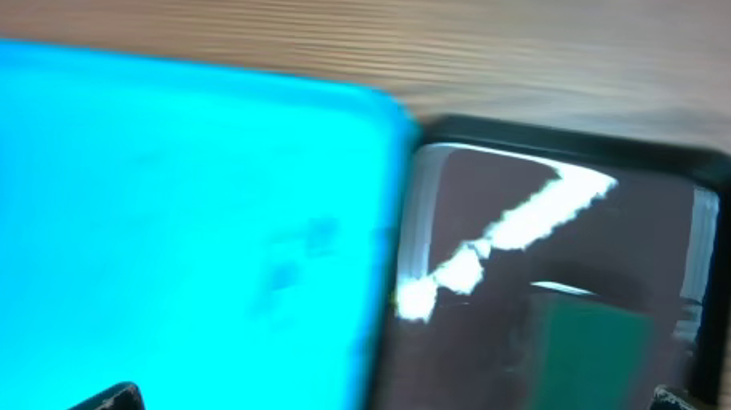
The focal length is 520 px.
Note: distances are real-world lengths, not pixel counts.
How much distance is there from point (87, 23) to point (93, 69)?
43 millimetres

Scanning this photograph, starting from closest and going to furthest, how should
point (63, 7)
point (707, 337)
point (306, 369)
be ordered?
point (707, 337)
point (306, 369)
point (63, 7)

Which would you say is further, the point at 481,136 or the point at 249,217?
the point at 249,217

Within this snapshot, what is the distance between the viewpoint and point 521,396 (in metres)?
0.30

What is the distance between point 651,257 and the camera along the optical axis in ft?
0.97

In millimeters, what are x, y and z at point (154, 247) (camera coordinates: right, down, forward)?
(-149, 30, 376)

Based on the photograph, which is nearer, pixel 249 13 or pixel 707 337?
pixel 707 337

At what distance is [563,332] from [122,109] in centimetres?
34.5

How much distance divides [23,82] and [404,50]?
0.30 meters

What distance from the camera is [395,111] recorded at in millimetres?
336

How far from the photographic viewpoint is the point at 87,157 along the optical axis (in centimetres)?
39.9

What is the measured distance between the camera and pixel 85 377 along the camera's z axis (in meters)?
0.38

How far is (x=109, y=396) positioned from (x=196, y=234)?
0.29m

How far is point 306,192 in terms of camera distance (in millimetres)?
352

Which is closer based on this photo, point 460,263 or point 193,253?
point 460,263

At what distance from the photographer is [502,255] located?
1.036 ft

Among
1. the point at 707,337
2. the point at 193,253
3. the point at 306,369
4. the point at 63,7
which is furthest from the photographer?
the point at 63,7

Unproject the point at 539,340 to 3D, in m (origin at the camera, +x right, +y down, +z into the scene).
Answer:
(0.105, 0.081, 0.305)

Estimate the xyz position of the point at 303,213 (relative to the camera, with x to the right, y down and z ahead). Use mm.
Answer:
(-41, 6, 351)

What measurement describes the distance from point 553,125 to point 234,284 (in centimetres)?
23.4

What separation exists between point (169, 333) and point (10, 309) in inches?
5.36

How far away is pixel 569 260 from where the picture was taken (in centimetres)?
30.6

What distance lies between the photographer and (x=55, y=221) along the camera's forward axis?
0.40 meters
